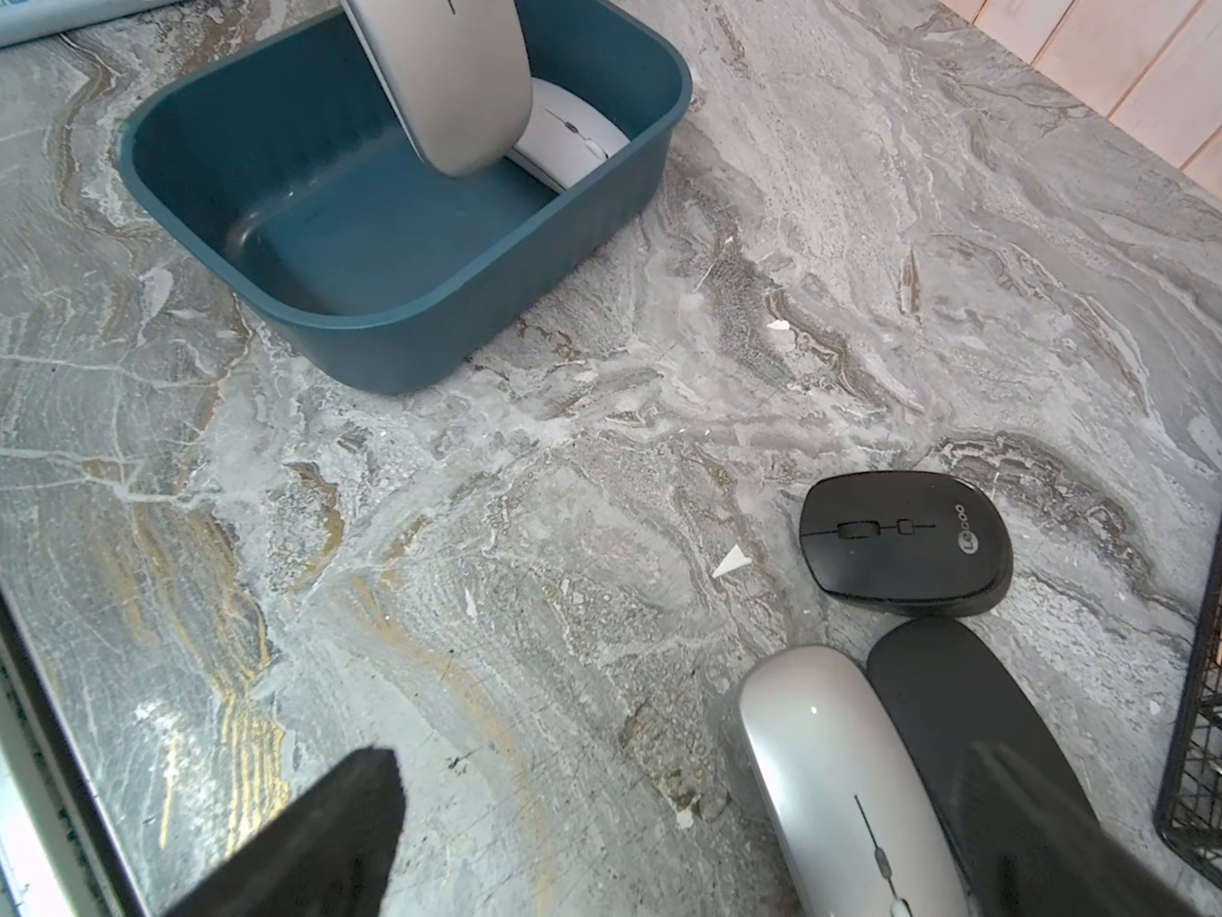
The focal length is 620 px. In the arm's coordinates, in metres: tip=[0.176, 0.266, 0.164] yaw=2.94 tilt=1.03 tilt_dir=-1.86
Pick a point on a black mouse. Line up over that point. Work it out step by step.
Black mouse: at (906, 545)
Spot straight below the gripper: (630, 813)
Error right in the picture ≈ 0.111 m
Error up in the picture ≈ 0.093 m
Picture right, in the arm's axes = (cos(yaw), sin(yaw)) = (cos(2.94), sin(2.94)) = (-0.980, 0.200)
Picture up, in the arm's axes = (-sin(yaw), cos(yaw)) = (-0.200, -0.980)
Move = error right × picture right + error up × picture up = 0.111 × (-0.980, 0.200) + 0.093 × (-0.200, -0.980) = (-0.127, -0.069) m
Target = tip + move = (0.176, 0.266) + (-0.127, -0.069) = (0.049, 0.197) m
Length of the move = √((-0.127)² + (-0.069)²) = 0.145 m
Lined up to begin with (within 0.02 m)? 0.145 ≥ 0.02, so no
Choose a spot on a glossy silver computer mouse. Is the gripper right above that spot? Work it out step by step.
Glossy silver computer mouse: at (857, 828)
Spot straight below the gripper: (630, 813)
Error right in the picture ≈ 0.077 m
Error up in the picture ≈ -0.004 m
Picture right, in the arm's axes = (cos(yaw), sin(yaw)) = (cos(2.94), sin(2.94)) = (-0.980, 0.200)
Picture up, in the arm's axes = (-sin(yaw), cos(yaw)) = (-0.200, -0.980)
Move = error right × picture right + error up × picture up = 0.077 × (-0.980, 0.200) + (-0.004) × (-0.200, -0.980) = (-0.075, 0.019) m
Target = tip + move = (0.176, 0.266) + (-0.075, 0.019) = (0.101, 0.285) m
Length of the move = √((-0.075)² + 0.019²) = 0.077 m
Lined up (within 0.02 m)? 0.077 ≥ 0.02, so no
